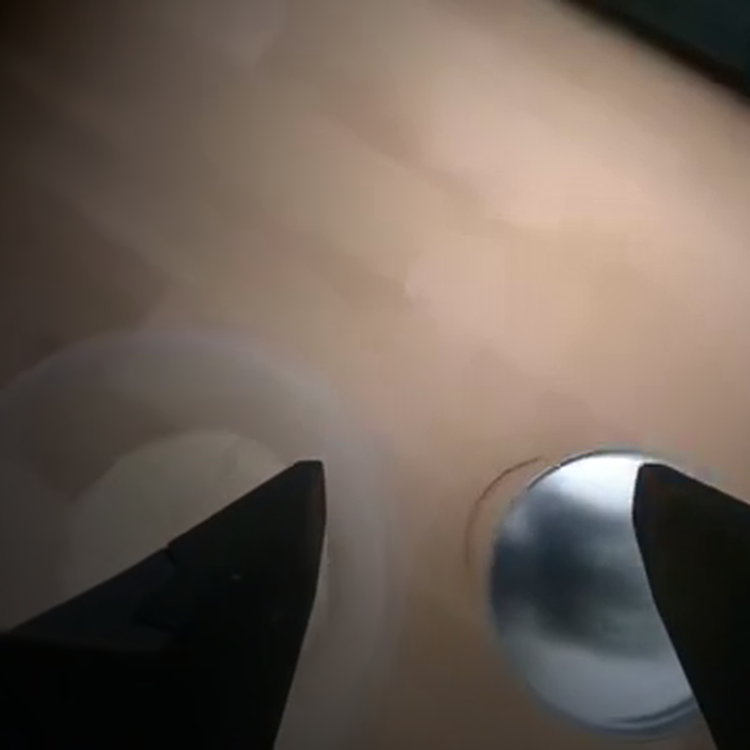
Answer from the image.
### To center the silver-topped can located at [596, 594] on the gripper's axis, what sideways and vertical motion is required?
Right by 3.2 centimeters, then down by 5.5 centimeters

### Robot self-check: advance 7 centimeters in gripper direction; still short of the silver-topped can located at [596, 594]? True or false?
False

